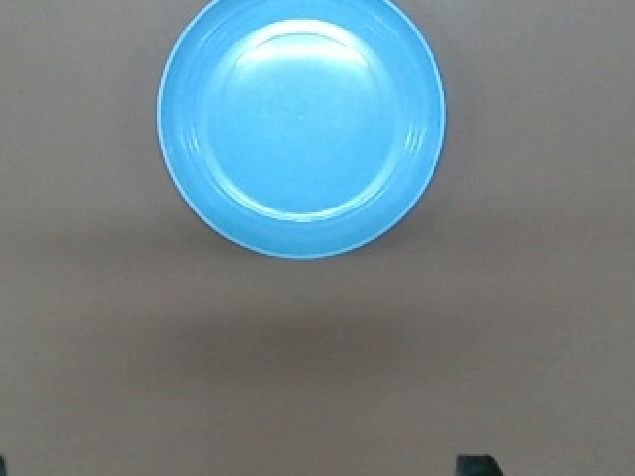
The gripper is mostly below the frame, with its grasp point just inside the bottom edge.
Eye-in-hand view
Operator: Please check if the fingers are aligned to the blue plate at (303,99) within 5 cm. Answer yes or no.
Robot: No.
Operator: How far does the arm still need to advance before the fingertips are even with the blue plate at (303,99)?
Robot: 38.2 cm.
